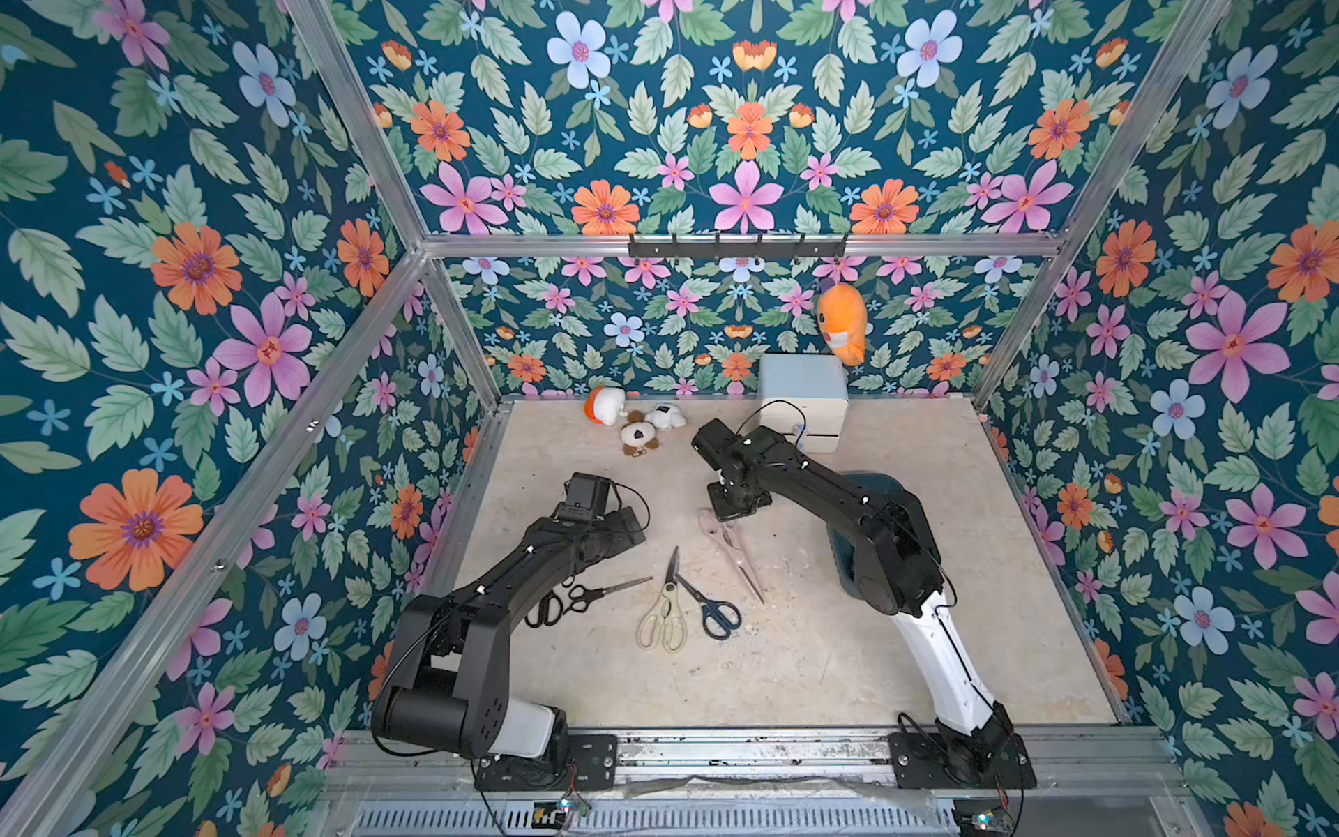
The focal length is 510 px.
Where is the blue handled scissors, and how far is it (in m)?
(719, 618), 0.893 m
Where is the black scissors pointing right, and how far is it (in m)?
(579, 596), 0.914 m
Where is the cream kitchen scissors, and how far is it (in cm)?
(665, 626), 87.8 cm
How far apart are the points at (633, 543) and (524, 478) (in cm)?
38.5
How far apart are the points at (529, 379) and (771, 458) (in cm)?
76.2
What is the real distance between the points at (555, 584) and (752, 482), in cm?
29.4
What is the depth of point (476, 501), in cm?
107.0
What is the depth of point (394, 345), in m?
0.915
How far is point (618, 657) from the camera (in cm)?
86.1
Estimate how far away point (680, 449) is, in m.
1.134
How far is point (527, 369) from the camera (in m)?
1.204
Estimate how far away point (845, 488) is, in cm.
63.9
